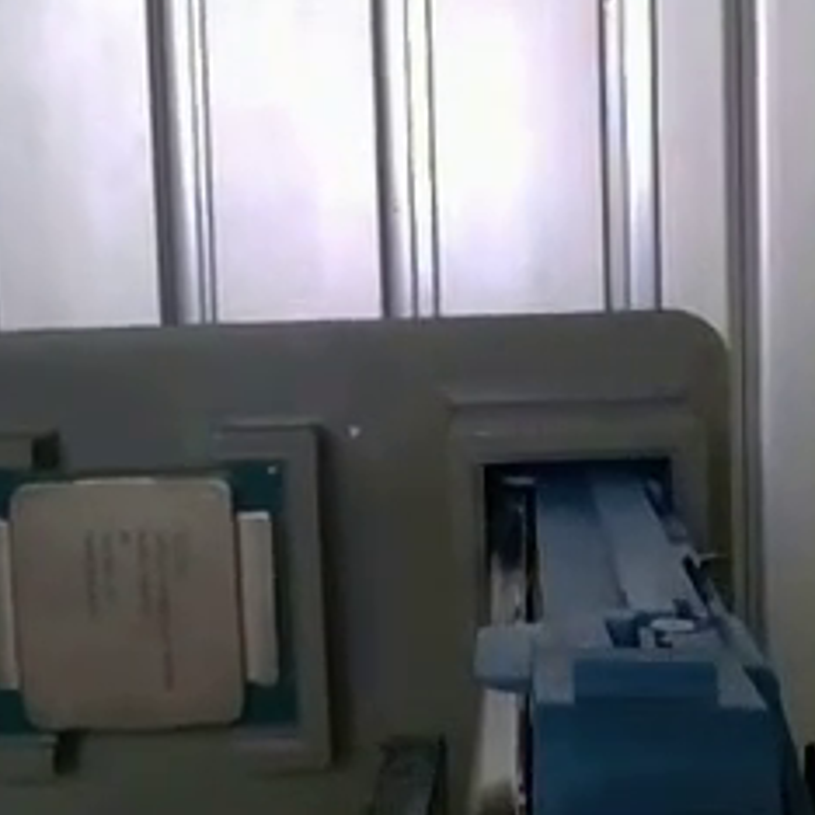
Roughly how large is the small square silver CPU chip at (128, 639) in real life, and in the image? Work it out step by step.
Real span ≈ 4.2 cm
Edge pixels: (117, 480), (135, 730)
Span in the image = √((135 - 117)² + (730 - 480)²) = 251 px
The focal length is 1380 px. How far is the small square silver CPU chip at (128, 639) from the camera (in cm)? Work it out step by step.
Distance = focal length · real span / span in the image = 1380 · 4.2 / 251 = 23.1 cm
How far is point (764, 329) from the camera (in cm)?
24.3
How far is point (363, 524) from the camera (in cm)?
23.5
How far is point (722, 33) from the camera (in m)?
0.239
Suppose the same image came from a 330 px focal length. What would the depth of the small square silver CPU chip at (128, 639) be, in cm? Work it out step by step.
Distance = focal length · real span / span in the image = 330 · 4.2 / 251 = 5.5 cm
